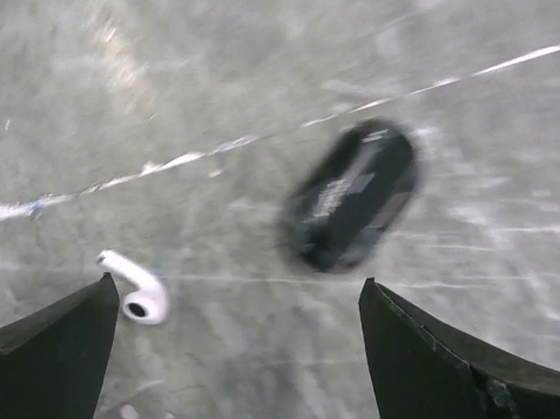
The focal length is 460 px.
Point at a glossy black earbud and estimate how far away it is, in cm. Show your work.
Pixel: (350, 196)
Edge pixels: (299, 261), (407, 135)
Size in pixels = sqrt((407 - 299)^2 + (261 - 135)^2) = 166 px
Actual size: about 6.4 cm
Depth = focal length * actual size / size in pixels = 460 * 6.4 / 166 = 17.7 cm
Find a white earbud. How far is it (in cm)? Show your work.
Pixel: (150, 297)
Edge pixels: (119, 253), (156, 323)
Size in pixels = sqrt((156 - 119)^2 + (323 - 253)^2) = 79 px
Actual size: about 3.0 cm
Depth = focal length * actual size / size in pixels = 460 * 3.0 / 79 = 17.5 cm
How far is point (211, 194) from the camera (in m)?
0.176
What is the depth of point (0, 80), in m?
0.146
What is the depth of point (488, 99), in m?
0.220
